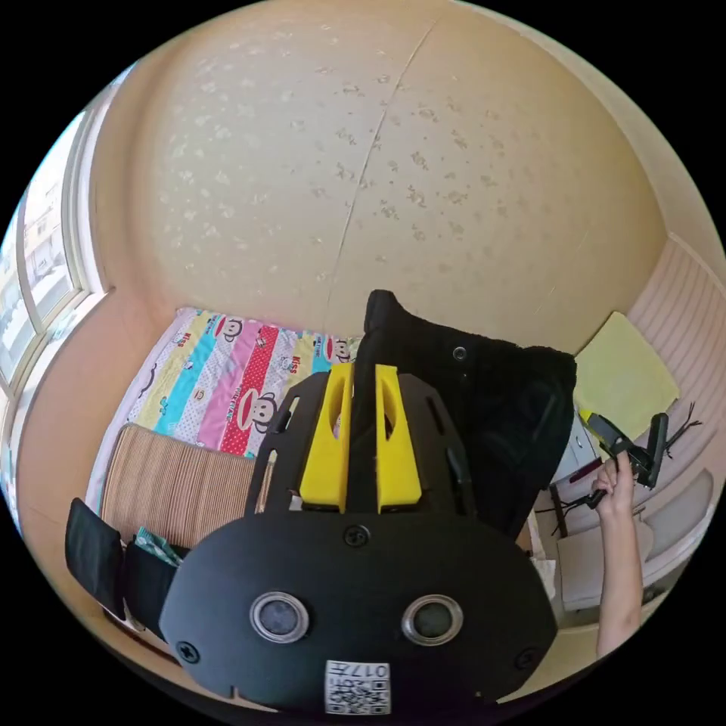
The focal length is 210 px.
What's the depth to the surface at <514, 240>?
0.99 m.

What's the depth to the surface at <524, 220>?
0.89 m.

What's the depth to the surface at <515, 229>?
0.94 m.

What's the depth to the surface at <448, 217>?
0.95 m.

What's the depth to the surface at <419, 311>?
1.35 m.

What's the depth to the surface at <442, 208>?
0.91 m.

